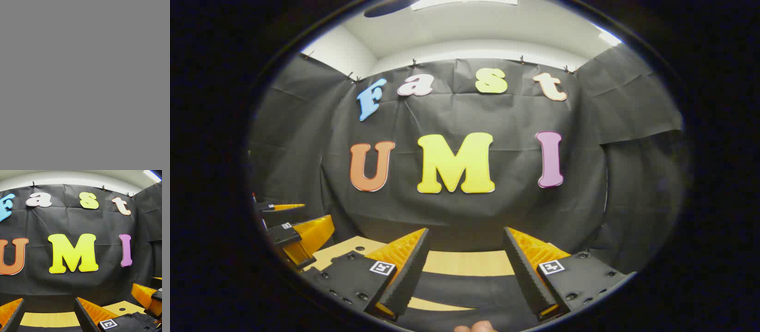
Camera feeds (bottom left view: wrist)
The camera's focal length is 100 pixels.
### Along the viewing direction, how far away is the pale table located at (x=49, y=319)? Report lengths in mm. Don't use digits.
Four hundred twenty-nine millimetres.

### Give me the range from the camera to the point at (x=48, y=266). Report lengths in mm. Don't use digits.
Five hundred thirty millimetres.

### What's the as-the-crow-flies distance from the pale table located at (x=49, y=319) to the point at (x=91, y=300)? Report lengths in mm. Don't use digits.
Three hundred ten millimetres.

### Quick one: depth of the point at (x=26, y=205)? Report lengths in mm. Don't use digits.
Five hundred sixty-two millimetres.

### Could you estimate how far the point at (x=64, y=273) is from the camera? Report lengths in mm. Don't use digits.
Five hundred forty-seven millimetres.

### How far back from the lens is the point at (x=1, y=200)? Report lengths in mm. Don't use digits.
Five hundred seven millimetres.

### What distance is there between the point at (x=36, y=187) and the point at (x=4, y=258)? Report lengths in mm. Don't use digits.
Six hundred ninety-seven millimetres.

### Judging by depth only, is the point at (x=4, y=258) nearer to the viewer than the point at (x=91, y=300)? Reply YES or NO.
YES.

